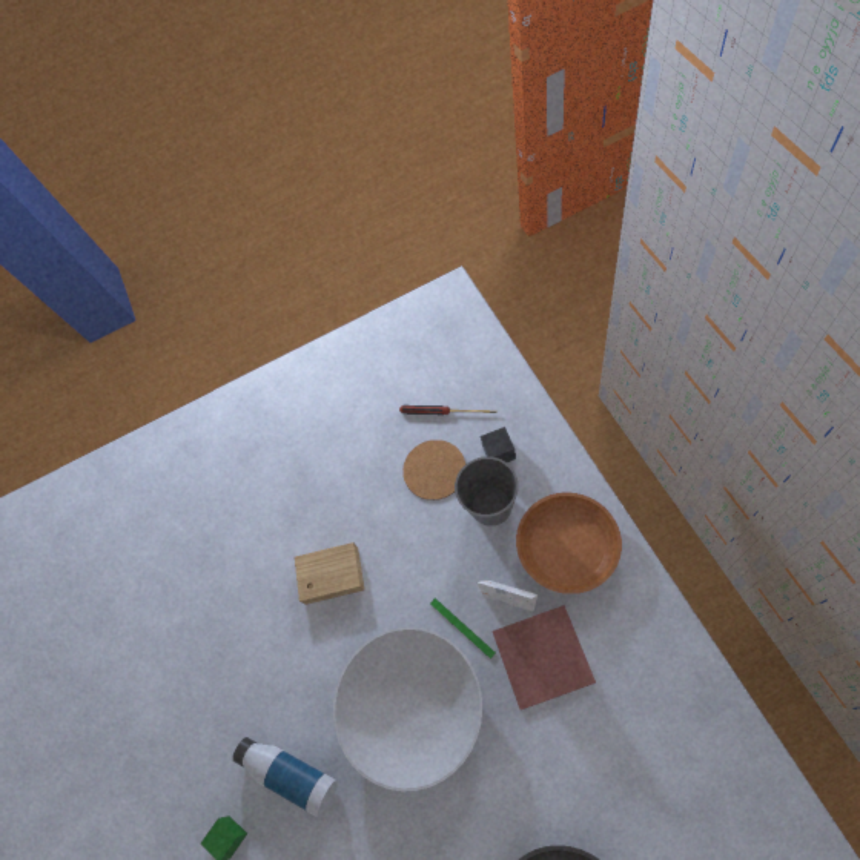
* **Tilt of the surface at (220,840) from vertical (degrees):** 89 degrees
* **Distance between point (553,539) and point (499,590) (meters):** 0.125 m
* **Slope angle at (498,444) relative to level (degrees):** 1 degree
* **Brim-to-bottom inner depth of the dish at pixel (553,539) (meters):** 0.019 m
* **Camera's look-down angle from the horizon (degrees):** 64 degrees
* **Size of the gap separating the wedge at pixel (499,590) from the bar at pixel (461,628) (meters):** 0.041 m
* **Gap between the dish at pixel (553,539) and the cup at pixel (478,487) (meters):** 0.016 m
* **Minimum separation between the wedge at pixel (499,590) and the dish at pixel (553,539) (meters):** 0.014 m
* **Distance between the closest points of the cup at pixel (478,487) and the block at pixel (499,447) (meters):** 0.021 m
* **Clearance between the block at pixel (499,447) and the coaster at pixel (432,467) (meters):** 0.030 m
